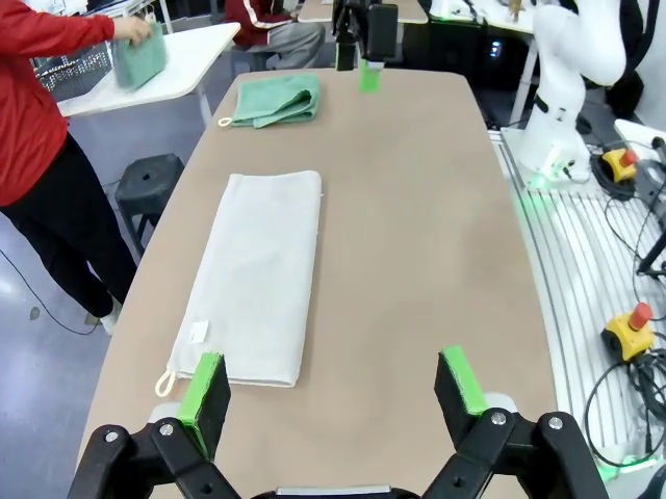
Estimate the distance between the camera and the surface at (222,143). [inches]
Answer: 28.6 inches
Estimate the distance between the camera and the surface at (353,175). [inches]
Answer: 25.3 inches
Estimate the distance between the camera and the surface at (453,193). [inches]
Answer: 23.8 inches
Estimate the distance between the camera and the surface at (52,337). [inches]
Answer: 56.8 inches
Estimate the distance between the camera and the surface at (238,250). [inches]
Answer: 21.7 inches
